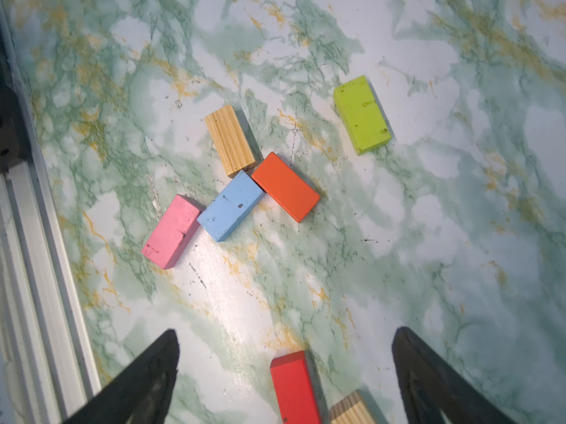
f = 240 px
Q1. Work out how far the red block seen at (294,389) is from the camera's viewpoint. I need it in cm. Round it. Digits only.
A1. 20

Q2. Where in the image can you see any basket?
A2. No basket in view

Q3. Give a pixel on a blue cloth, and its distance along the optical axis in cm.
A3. No blue cloth in view

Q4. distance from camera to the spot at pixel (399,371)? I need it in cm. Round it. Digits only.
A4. 9

